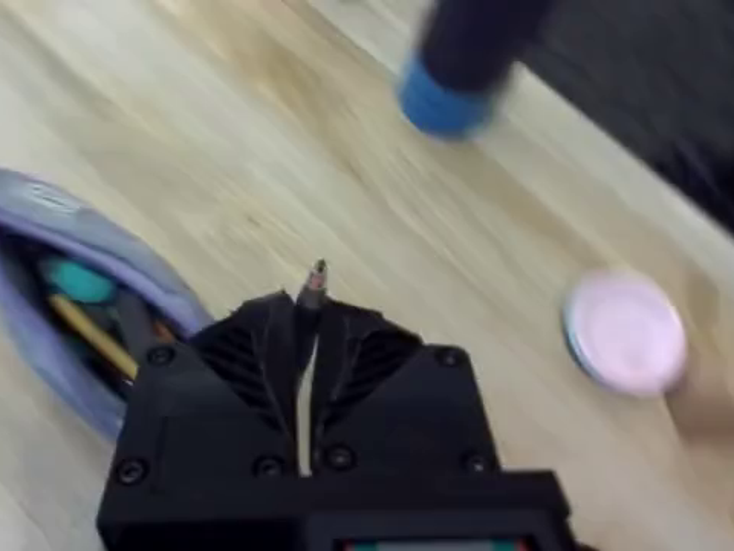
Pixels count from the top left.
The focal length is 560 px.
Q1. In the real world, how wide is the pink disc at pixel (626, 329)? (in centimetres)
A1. roughly 8.4 cm

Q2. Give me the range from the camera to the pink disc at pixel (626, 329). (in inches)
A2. 15.8 in or so.

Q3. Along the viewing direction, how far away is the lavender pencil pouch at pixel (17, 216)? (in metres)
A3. It's roughly 0.306 m from the lens.

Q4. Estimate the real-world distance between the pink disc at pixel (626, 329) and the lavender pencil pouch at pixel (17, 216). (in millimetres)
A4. Roughly 408 mm in a straight line.

